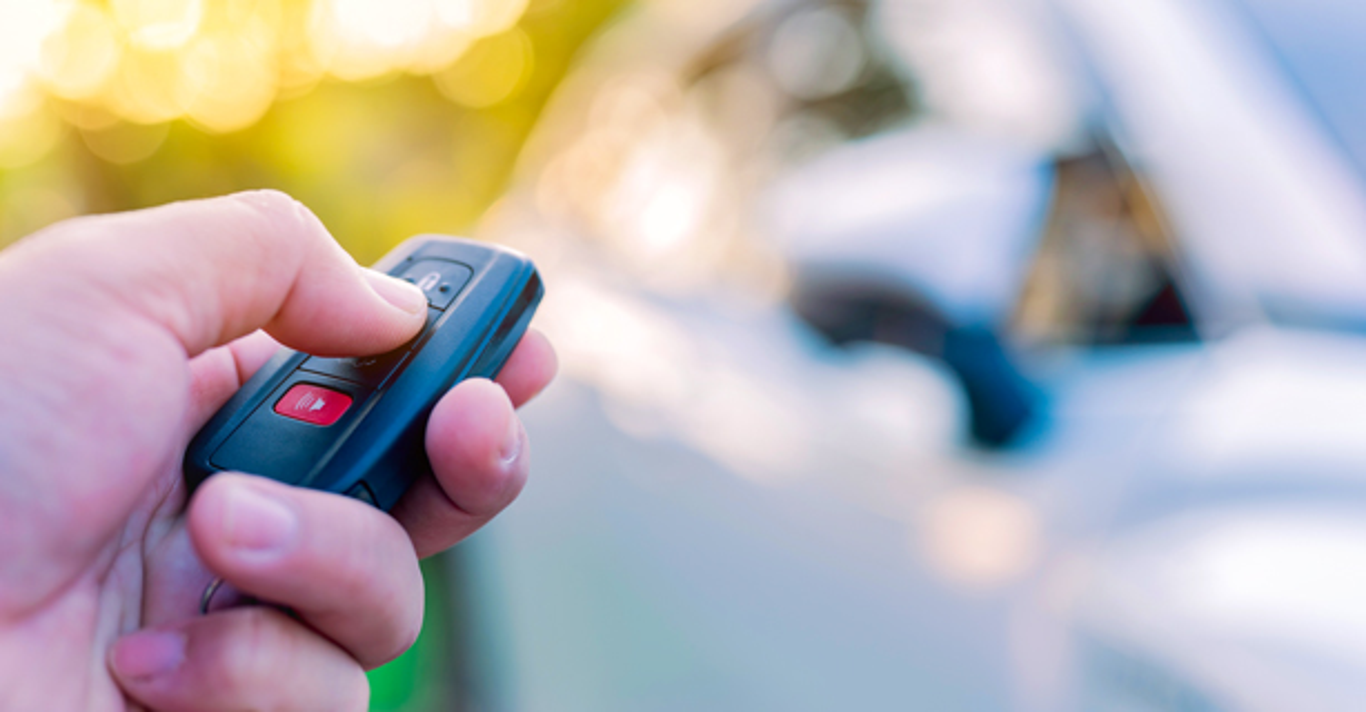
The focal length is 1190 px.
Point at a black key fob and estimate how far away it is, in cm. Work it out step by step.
Location: (377, 392)
Edges: (190, 486), (532, 268)
Apparent size = sqrt((532 - 190)^2 + (486 - 268)^2) = 406 px
Real size ≈ 6.2 cm
Depth = focal length * real size / apparent size = 1190 * 6.2 / 406 = 18.2 cm
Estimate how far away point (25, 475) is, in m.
0.159
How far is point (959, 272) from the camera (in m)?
0.210
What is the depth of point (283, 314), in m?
0.176
